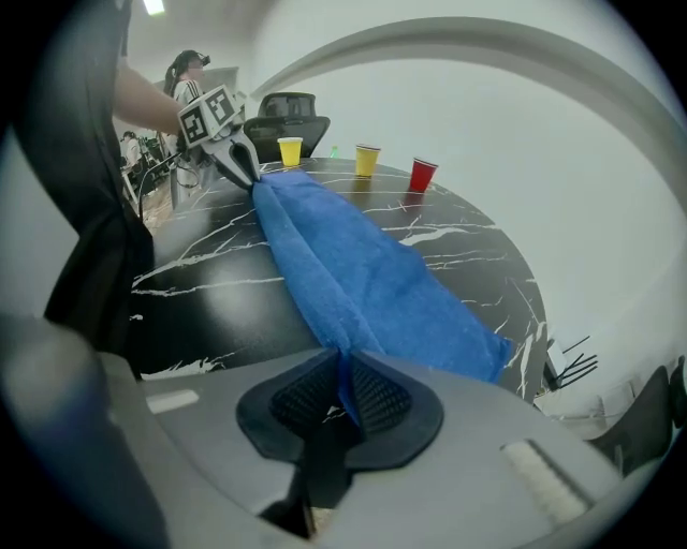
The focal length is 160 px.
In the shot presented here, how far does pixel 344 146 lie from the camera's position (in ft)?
3.656

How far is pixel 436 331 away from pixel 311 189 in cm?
31.0

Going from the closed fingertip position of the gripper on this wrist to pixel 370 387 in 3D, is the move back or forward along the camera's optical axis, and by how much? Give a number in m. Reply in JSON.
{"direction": "back", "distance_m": 0.024}

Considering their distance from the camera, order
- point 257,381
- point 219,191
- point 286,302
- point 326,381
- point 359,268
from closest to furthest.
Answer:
point 257,381
point 326,381
point 286,302
point 359,268
point 219,191

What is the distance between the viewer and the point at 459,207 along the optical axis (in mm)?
377

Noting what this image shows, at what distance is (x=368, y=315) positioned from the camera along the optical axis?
0.448 ft

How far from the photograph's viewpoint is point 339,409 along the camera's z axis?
0.100 meters

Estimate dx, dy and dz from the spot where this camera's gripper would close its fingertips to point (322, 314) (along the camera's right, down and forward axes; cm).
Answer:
(-1.4, -1.6, 2.4)

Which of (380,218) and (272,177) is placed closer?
(380,218)

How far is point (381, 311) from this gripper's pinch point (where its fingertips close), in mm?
53

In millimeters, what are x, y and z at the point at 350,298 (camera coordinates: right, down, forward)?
(3, 25, 142)

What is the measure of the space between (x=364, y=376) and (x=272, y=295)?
0.345 feet

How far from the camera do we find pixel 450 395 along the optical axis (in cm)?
4.7

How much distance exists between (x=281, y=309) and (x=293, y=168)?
1.480 ft

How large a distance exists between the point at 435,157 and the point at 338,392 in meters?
1.003

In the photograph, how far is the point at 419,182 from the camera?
15.43 inches

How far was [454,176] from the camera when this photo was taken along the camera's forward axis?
65.2 centimetres

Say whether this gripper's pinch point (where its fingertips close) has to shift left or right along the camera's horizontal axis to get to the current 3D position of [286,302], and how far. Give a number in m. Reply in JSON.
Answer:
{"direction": "left", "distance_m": 0.048}

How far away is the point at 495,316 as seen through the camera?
150 millimetres

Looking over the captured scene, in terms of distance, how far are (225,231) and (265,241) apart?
76mm

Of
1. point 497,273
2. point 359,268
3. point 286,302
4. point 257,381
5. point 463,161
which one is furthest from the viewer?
point 463,161

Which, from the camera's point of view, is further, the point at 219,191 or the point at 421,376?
the point at 219,191

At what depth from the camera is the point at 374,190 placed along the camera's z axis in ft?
1.153

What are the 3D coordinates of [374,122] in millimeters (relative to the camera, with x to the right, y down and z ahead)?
(173, -963, 826)

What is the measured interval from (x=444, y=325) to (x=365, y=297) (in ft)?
0.281

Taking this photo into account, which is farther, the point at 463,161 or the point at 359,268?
the point at 463,161

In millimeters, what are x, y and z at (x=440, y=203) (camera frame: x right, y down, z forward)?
(242, -176, 369)
